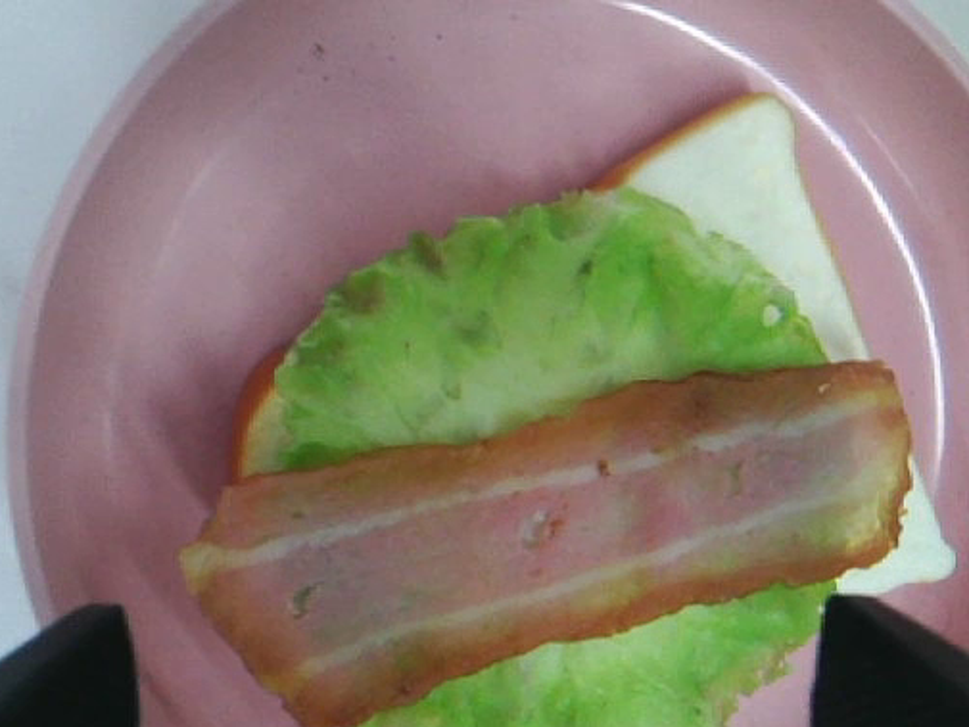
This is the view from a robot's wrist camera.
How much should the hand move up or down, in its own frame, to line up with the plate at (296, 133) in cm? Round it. 6 cm up.
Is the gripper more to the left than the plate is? No.
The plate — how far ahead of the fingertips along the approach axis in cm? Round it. 9 cm.
